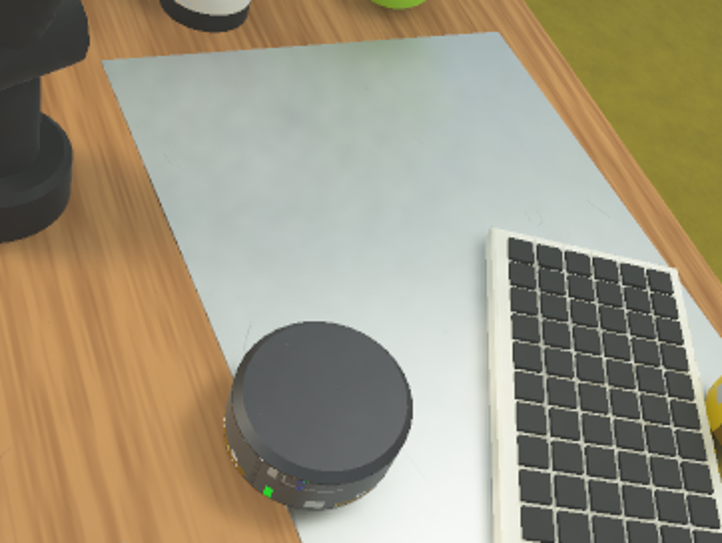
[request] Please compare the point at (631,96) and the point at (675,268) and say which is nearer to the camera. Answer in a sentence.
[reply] Comparing the point at (631,96) with the point at (675,268), the nearer to the camera is the point at (675,268).
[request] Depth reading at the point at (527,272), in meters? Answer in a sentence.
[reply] The distance between the lens and the point at (527,272) is 0.541 m.
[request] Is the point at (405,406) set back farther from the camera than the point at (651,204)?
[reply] No.
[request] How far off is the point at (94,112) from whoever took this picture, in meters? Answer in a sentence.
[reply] From where the picture was taken, the point at (94,112) is about 0.559 m away.
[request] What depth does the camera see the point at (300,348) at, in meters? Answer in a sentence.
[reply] The picture puts the point at (300,348) at a depth of 0.451 m.
